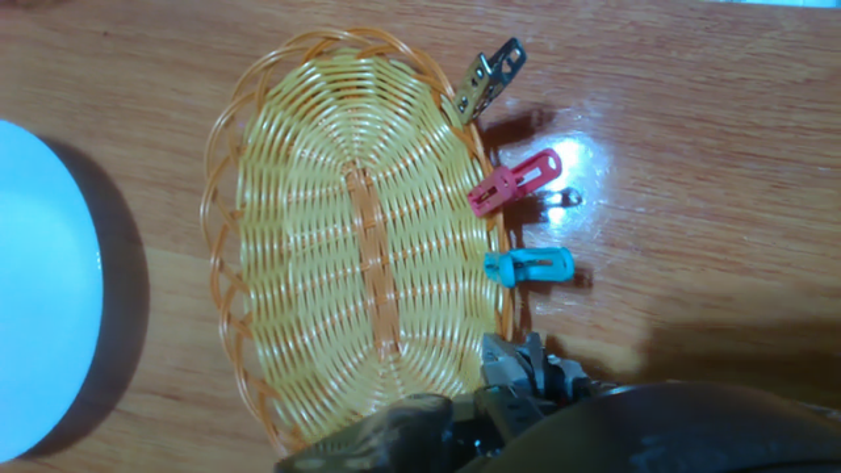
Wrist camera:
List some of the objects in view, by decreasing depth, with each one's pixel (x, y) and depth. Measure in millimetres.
1. white plate: [51, 279], 366 mm
2. yellow wicker basket: [344, 239], 307 mm
3. blue plastic clip: [517, 266], 235 mm
4. red plastic clip: [503, 185], 222 mm
5. metal clip: [485, 79], 218 mm

